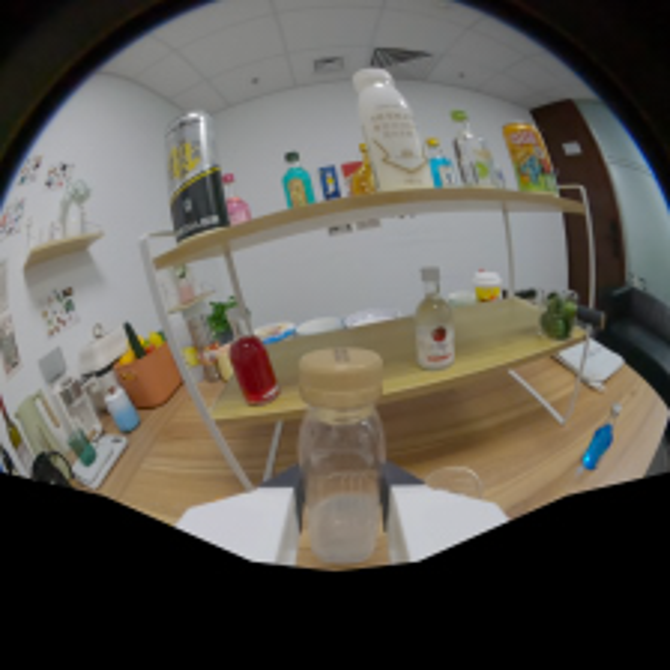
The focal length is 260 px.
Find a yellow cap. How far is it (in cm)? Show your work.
Pixel: (342, 378)
Endpoints: (300, 378), (381, 378)
Apparent size = 381 − 300 = 81 px
True size ≈ 3.1 cm
Distance from the camera = focal length × true size ÷ apparent size = 260 × 3.1 ÷ 81 = 10.0 cm
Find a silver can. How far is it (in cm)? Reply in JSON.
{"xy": [192, 171], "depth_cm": 16.8}
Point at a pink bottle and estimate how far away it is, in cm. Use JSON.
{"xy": [237, 210], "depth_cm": 28.8}
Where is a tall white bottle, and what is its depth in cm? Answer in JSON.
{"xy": [393, 142], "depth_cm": 16.6}
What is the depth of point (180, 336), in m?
0.673
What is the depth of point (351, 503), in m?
0.103
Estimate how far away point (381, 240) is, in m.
1.936
